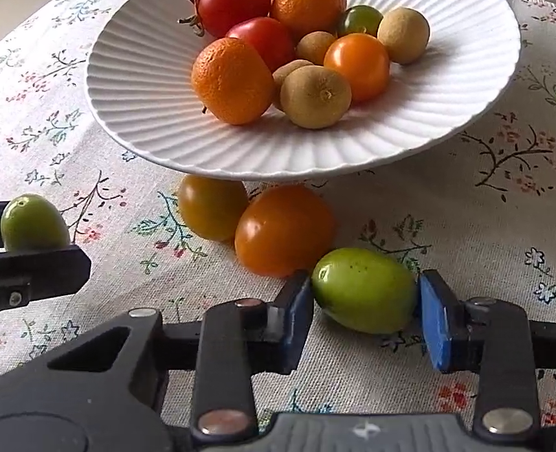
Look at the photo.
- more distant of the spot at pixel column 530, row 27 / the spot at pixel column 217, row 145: spot at pixel column 530, row 27
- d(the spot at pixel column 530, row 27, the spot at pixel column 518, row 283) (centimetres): 17.3
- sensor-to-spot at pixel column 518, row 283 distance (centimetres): 15.8
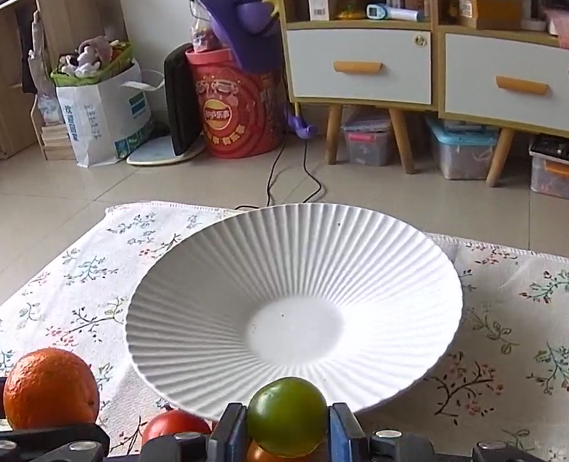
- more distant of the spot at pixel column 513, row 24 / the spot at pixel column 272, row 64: spot at pixel column 272, row 64
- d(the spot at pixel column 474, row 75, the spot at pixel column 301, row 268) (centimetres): 84.0
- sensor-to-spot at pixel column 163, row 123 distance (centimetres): 165.8
